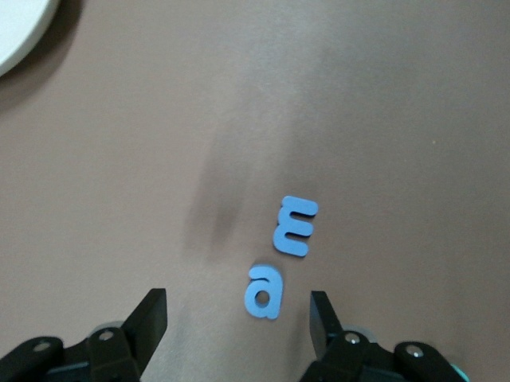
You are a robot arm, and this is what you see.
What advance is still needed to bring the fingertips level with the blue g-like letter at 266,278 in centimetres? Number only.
3.7
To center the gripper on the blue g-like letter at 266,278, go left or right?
right
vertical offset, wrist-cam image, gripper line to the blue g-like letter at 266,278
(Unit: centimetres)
up 0.5
